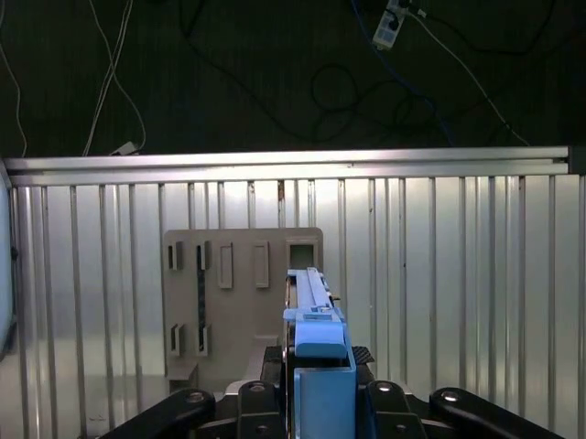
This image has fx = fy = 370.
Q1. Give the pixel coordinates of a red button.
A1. No red button in this image.

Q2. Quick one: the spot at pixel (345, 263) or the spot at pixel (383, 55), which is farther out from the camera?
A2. The spot at pixel (383, 55).

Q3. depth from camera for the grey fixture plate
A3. About 475 mm.

